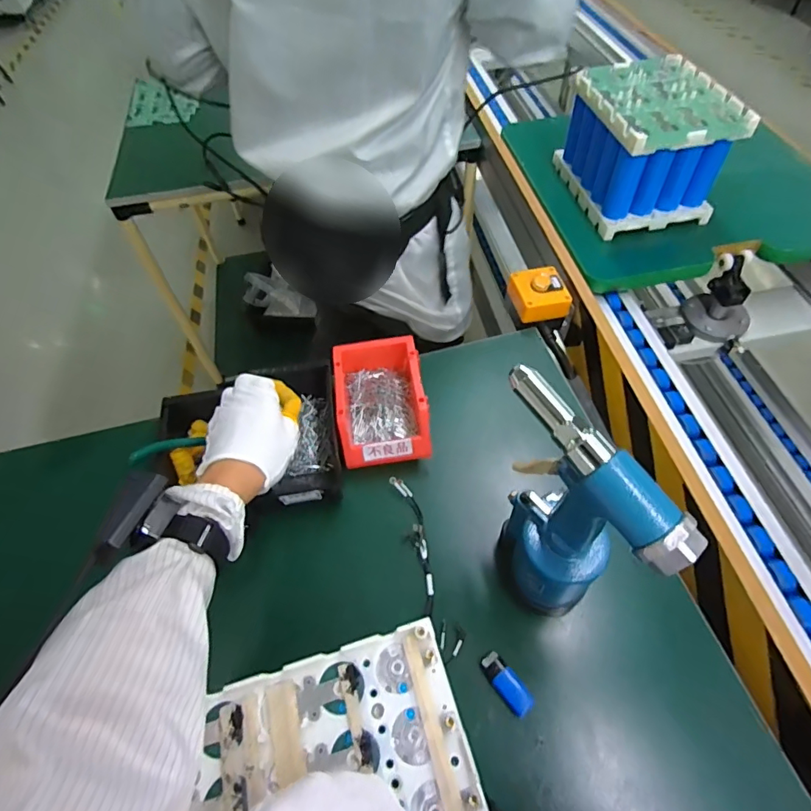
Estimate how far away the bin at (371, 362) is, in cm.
63.3
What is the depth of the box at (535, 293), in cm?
75.2
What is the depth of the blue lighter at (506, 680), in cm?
46.9
